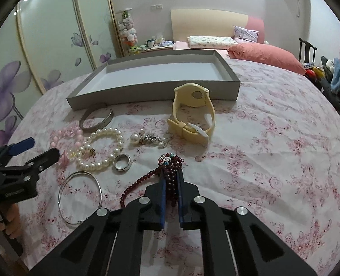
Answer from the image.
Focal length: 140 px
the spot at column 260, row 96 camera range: 8.0 in.
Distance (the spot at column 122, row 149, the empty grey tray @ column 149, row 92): 3.8 in.
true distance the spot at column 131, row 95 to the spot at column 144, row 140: 3.6 in.
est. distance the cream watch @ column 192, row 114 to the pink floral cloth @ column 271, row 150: 4.6 in.
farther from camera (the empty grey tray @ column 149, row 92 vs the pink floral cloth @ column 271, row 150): The empty grey tray.
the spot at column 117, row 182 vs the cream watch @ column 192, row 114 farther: The cream watch @ column 192, row 114.
